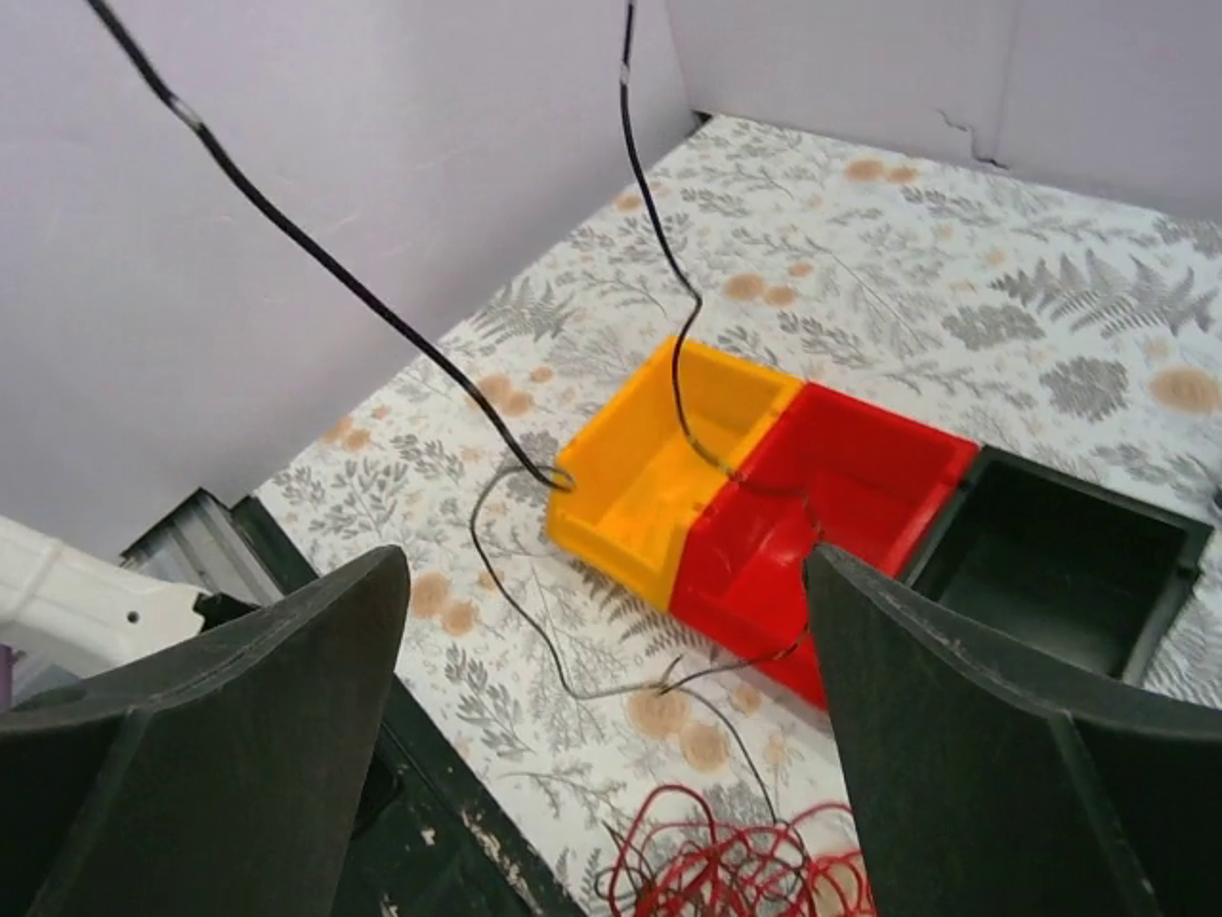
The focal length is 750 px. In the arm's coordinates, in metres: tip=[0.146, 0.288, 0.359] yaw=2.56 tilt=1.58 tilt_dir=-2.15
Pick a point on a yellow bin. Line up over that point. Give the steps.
Yellow bin: pixel (634, 505)
Where the gripper would land: (798, 901)
Offset right in the picture ≈ -0.085 m
Offset up in the picture ≈ 0.278 m
Picture right, in the arm's axes = (cos(yaw), sin(yaw)) = (cos(2.56), sin(2.56)) = (-0.836, 0.549)
Picture up, in the arm's axes = (-sin(yaw), cos(yaw)) = (-0.549, -0.836)
Move = offset right · picture right + offset up · picture up = -0.085 · (-0.836, 0.549) + 0.278 · (-0.549, -0.836) = (-0.082, -0.279) m
Target = tip + move = (0.146, 0.288) + (-0.082, -0.279) = (0.064, 0.009) m
Distance to move = √((-0.082)² + (-0.279)²) = 0.291 m
Lined up before the move (within 0.02 m)? 0.291 ≥ 0.02, so no
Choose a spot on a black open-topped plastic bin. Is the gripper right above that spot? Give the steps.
Black open-topped plastic bin: pixel (1075, 568)
Where the gripper would land: (798, 901)
Offset right in the picture ≈ 0.195 m
Offset up in the picture ≈ 0.168 m
Picture right, in the arm's axes = (cos(yaw), sin(yaw)) = (cos(2.56), sin(2.56)) = (-0.836, 0.549)
Picture up, in the arm's axes = (-sin(yaw), cos(yaw)) = (-0.549, -0.836)
Move = offset right · picture right + offset up · picture up = 0.195 · (-0.836, 0.549) + 0.168 · (-0.549, -0.836) = (-0.255, -0.033) m
Target = tip + move = (0.146, 0.288) + (-0.255, -0.033) = (-0.109, 0.255) m
Distance to move = √((-0.255)² + (-0.033)²) = 0.257 m
Lined up (within 0.02 m)? 0.257 ≥ 0.02, so no
